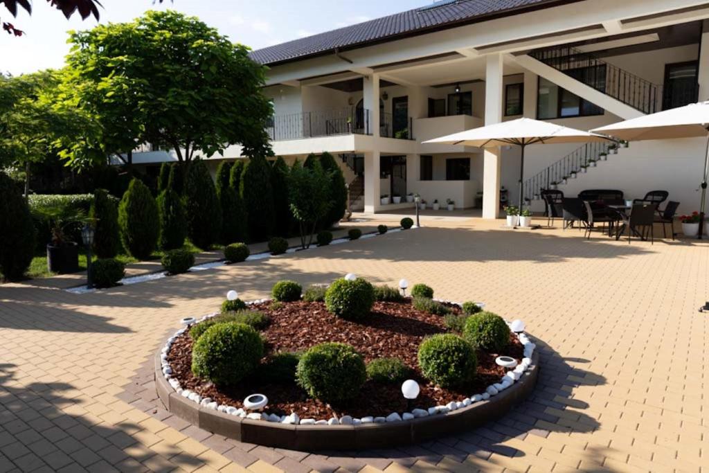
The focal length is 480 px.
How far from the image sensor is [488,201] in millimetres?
18359

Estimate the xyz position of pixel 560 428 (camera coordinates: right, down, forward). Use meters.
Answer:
(1.51, 1.41, 3.50)

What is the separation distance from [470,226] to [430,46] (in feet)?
23.2

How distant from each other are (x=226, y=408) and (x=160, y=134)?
1156cm

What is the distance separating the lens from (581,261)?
398 inches

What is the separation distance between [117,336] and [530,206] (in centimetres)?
1791

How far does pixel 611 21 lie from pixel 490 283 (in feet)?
36.4

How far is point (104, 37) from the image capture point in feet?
39.0

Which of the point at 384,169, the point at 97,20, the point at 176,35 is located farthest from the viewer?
the point at 384,169

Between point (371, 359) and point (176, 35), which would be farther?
point (176, 35)

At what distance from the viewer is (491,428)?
3533 millimetres

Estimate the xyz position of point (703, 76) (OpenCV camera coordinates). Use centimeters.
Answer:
(1134, -520, 1552)

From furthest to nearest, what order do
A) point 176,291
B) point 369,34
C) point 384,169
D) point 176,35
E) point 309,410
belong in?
point 384,169, point 369,34, point 176,35, point 176,291, point 309,410

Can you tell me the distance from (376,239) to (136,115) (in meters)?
7.18

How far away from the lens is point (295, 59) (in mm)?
21281

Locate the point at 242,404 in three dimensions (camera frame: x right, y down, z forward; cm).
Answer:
(-84, 127, 360)

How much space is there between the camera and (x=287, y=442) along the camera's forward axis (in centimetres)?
325

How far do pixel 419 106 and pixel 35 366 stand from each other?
21.9m

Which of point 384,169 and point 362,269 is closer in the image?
point 362,269

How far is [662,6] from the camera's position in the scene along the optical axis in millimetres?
13789

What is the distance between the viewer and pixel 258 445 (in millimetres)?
3305

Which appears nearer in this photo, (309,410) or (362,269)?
(309,410)

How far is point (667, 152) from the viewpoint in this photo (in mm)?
16234
